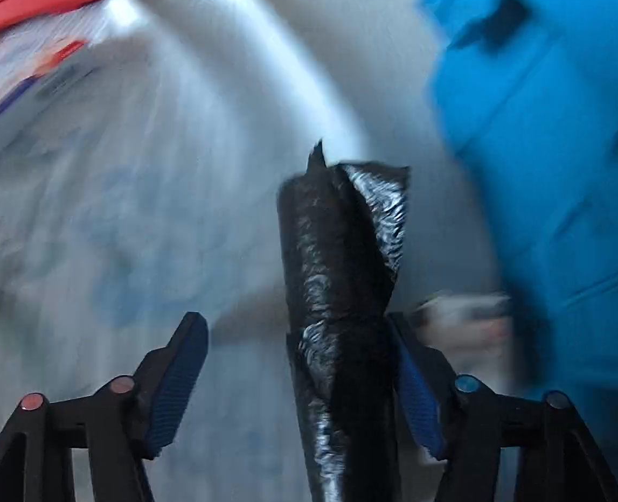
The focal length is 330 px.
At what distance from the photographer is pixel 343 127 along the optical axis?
0.159 meters

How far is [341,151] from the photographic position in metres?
0.152

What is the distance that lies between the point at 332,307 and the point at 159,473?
8.8 cm

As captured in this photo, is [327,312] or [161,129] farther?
[161,129]

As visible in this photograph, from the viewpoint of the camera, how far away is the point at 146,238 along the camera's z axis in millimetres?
123

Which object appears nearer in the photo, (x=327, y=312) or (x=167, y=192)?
(x=327, y=312)

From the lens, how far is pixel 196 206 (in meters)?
0.132

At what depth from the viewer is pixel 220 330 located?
115 mm

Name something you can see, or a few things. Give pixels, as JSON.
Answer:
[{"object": "blue plastic crate", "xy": [596, 104]}]

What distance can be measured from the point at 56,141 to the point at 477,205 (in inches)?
8.87

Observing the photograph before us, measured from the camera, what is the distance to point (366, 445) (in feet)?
0.265

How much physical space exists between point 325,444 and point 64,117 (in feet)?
0.653

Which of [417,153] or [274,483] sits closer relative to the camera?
[274,483]

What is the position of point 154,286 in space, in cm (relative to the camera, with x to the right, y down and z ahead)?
(-5.9, 1.4, 11.7)

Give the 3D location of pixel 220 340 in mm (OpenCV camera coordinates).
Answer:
(-32, 32, 114)

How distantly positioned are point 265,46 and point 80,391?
0.206m

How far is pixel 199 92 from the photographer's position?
0.155 m

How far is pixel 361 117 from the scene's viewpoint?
16.5cm
